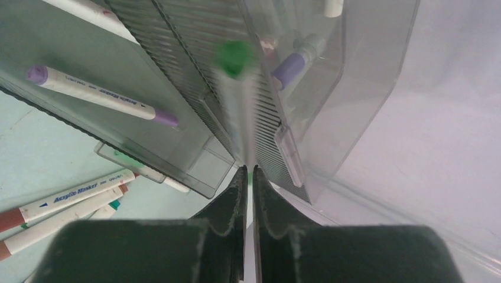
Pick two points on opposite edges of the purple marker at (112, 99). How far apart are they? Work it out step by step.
Real size ≈ 12.0 cm
Opposite edges: (28, 71), (177, 121)
Size in pixels = √((177 - 28)² + (121 - 71)²) = 157 px
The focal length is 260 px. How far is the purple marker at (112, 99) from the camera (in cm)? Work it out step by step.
Distance = focal length · real size / size in pixels = 260 · 12.0 / 157 = 19.9 cm
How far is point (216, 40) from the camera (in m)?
0.102
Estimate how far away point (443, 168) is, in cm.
42.9
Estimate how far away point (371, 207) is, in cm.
59.4
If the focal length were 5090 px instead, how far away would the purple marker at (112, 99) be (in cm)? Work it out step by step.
Distance = focal length · real size / size in pixels = 5090 · 12.0 / 157 = 389.0 cm
